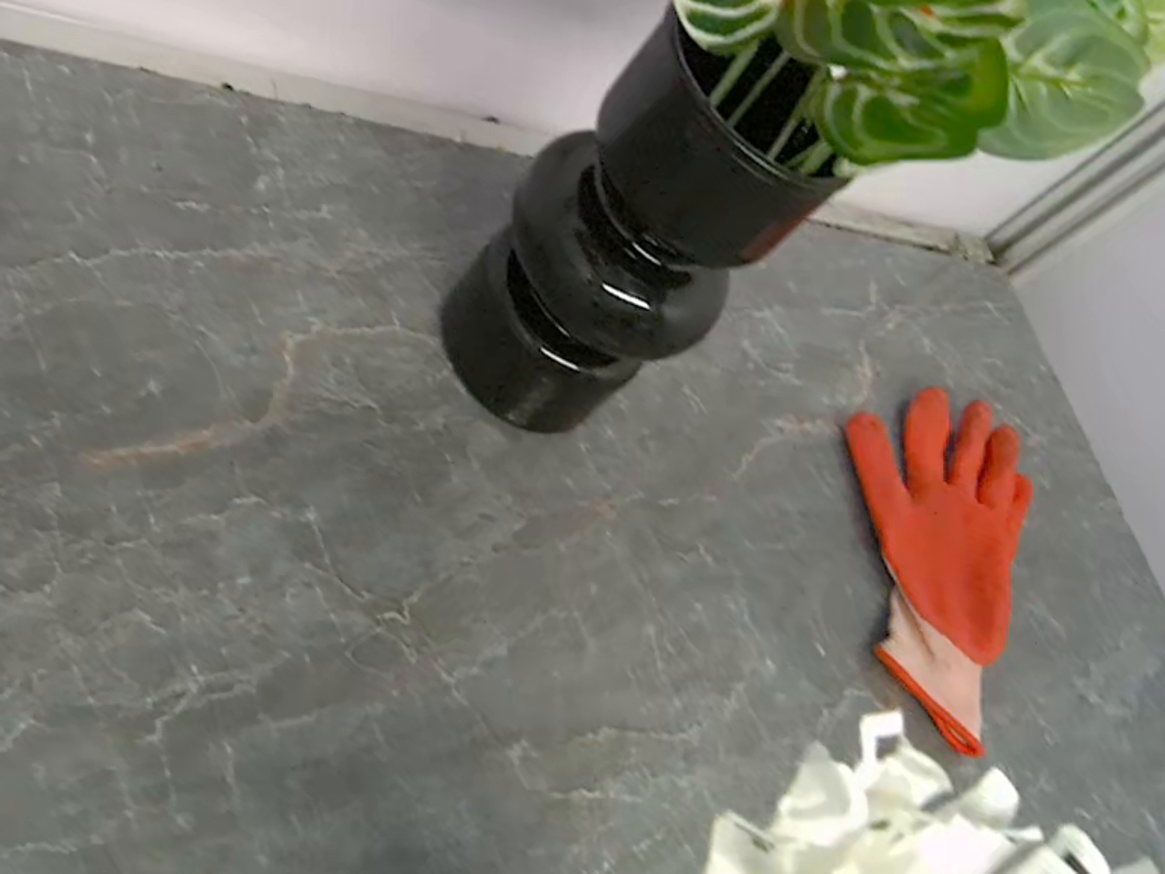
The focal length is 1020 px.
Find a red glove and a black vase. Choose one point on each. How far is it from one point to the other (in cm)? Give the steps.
Red glove: pixel (954, 504), depth ~ 59.5 cm
Black vase: pixel (652, 203), depth ~ 37.1 cm
Gap across the image ~ 25.5 cm
Depth gap = 59.5 - 37.1 = 22.4 cm
Straight-line distance = sqrt(gap across the image**2 + depth gap**2) = sqrt(25.5**2 + 22.4**2) = 33.9 cm
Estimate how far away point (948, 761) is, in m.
0.515
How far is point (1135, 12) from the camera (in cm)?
33.6
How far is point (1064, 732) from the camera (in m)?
0.570
